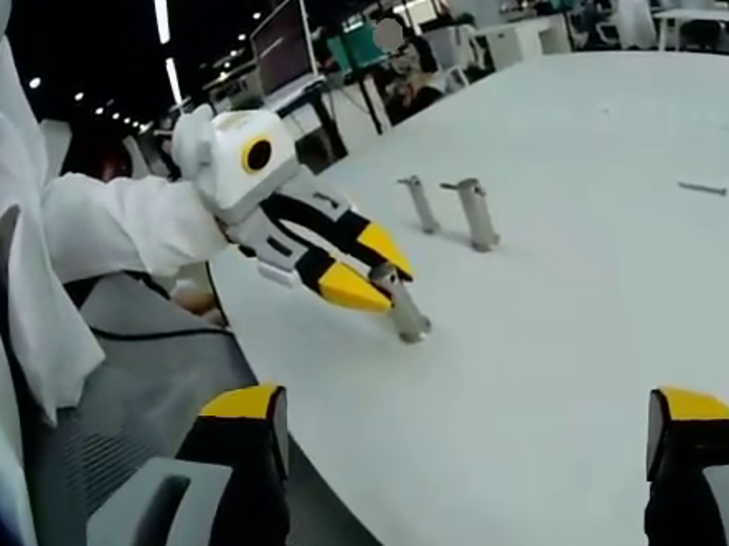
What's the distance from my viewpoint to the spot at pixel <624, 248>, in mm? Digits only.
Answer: 218
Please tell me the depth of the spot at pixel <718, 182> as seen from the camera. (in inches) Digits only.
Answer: 7.8
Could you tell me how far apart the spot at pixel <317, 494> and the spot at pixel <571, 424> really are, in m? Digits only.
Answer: 0.169
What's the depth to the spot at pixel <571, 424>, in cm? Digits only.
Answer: 15.3
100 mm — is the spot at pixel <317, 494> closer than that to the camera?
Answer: No
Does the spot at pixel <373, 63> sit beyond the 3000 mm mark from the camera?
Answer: No
